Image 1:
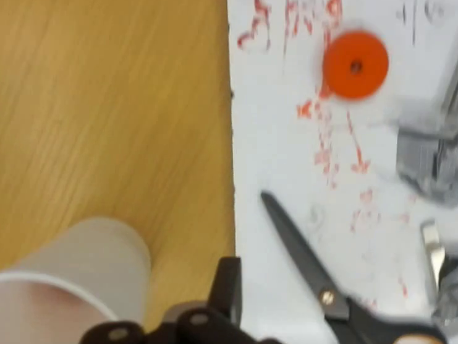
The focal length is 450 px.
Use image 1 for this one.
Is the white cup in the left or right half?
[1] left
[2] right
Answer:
1
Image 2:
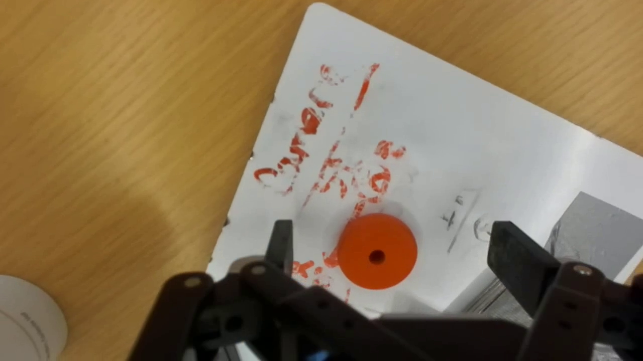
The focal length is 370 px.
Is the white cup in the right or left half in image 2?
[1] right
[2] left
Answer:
2
